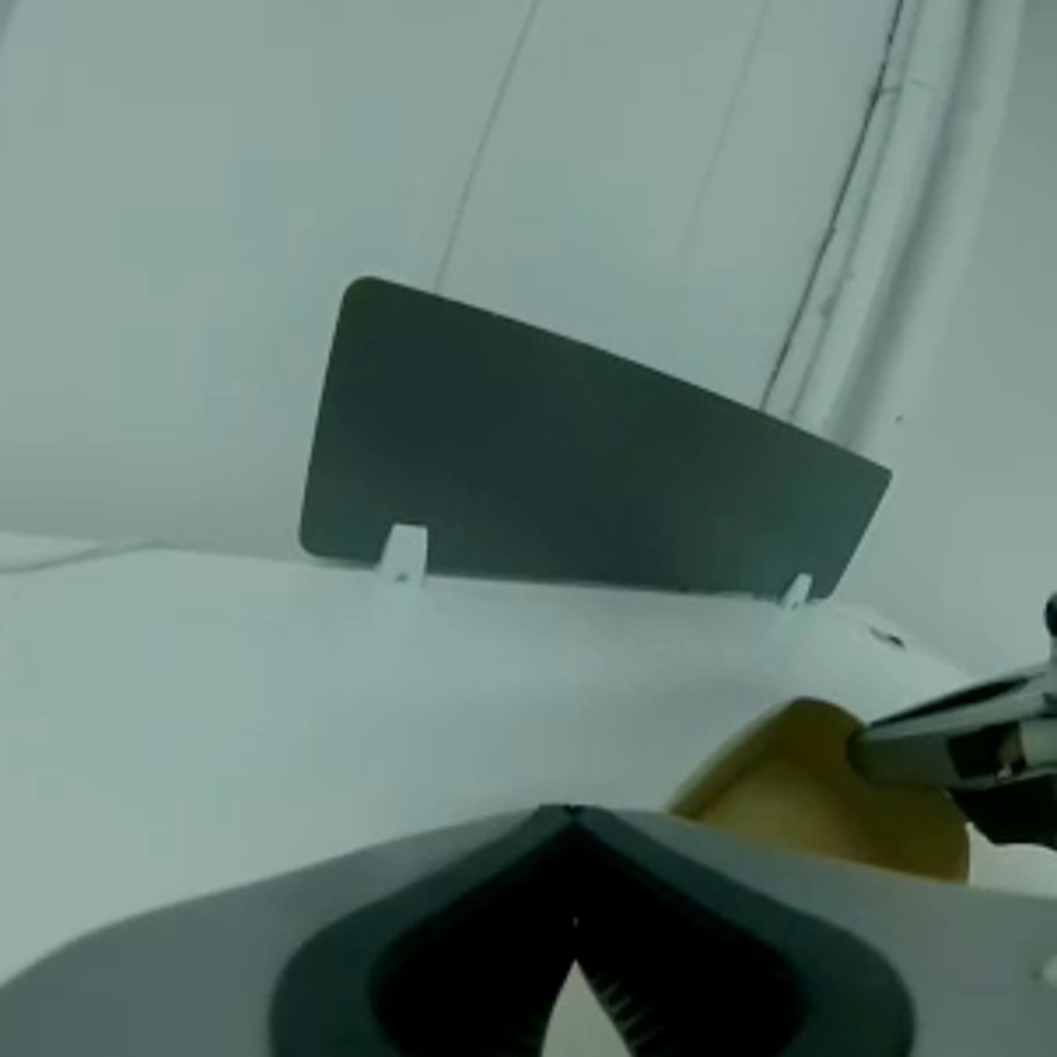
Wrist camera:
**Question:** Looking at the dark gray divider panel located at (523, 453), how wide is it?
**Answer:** roughly 23.9 cm

